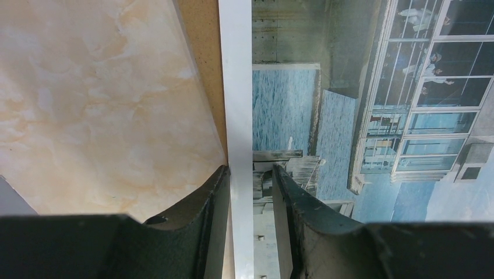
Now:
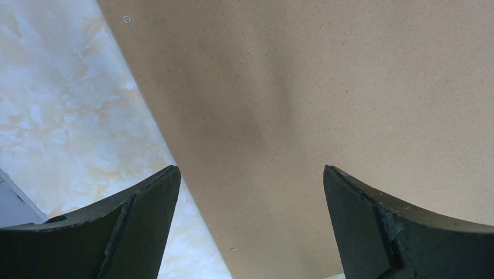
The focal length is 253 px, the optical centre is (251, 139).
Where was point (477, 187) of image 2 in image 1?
out of view
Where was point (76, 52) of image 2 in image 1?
[112, 16]
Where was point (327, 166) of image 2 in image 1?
on the gripper
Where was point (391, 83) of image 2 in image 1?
out of view
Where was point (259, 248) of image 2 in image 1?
out of view
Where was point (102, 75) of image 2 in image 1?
[147, 55]
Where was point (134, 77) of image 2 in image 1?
[193, 62]
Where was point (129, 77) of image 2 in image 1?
[186, 61]
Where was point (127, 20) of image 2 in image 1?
out of view
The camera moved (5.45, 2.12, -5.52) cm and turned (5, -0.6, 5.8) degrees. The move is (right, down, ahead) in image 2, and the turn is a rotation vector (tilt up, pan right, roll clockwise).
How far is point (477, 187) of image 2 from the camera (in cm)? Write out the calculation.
Match in image 1: out of view, so can't triangulate
Depth by eye: about 23.5 cm
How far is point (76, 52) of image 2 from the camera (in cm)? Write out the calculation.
Match in image 1: (112, 16)
Lens distortion: small
Without the rotation = (112, 16) rotated by (-5, 0.6, -5.8) degrees = (110, 57)
Shift in x = 110 - 76 = 34 px
Pixels from centre = 110 - 251 = -141 px
Depth = (focal length * move right - pixels from centre * move ahead) / shift = (253 * 5.45 - (-141) * (-5.52)) / 34 = (1378.85 - 778.32) / 34 = 600.53 / 34 = 17.7 cm
